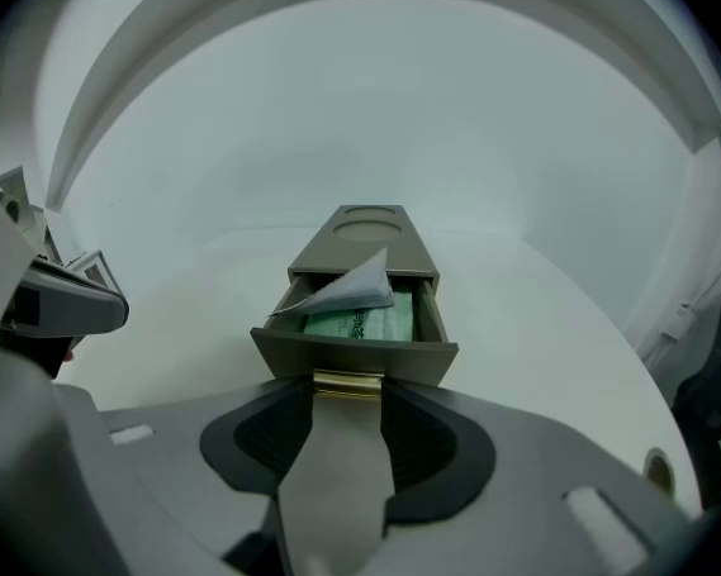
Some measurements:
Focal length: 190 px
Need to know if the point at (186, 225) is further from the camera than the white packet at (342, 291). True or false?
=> true
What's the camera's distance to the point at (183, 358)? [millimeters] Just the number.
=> 142
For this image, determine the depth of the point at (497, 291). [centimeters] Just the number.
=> 23.0
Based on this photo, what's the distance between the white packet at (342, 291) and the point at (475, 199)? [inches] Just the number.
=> 16.7
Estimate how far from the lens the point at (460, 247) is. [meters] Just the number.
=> 0.345
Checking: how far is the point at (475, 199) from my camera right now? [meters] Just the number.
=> 0.374
